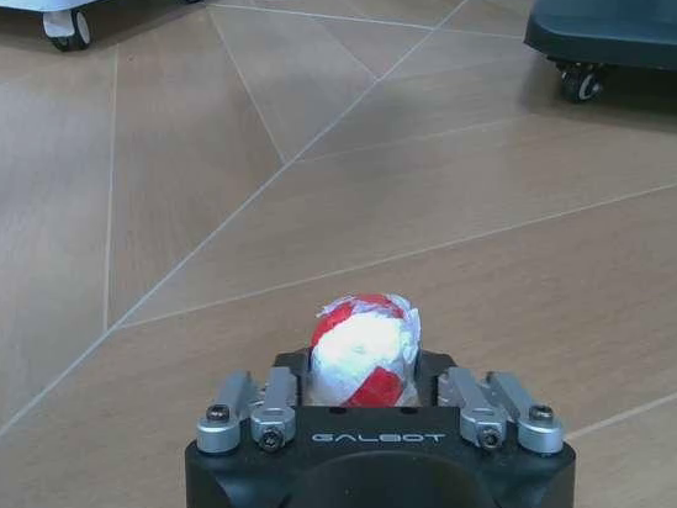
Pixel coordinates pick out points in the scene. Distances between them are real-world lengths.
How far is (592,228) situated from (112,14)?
80.1 centimetres

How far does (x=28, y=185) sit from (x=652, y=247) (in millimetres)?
473

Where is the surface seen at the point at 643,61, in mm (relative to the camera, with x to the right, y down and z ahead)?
(246, -156, 387)

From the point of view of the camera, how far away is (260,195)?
0.37 m

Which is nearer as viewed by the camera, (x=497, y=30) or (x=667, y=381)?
(x=667, y=381)

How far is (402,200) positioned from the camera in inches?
14.29

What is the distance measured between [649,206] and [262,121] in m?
0.34

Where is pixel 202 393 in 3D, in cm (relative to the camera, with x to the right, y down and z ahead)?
(-6.8, 7.1, 24.3)

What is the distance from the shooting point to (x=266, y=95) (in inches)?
20.42

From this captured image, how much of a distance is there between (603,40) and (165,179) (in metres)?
0.37

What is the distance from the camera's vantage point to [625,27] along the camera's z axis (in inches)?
15.19

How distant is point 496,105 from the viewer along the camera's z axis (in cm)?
47.8

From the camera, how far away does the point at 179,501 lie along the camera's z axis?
0.20 m

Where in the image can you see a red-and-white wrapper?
(365,349)

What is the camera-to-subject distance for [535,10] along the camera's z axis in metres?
0.42

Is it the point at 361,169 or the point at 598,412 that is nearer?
the point at 598,412

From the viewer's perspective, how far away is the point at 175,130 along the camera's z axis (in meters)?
0.46
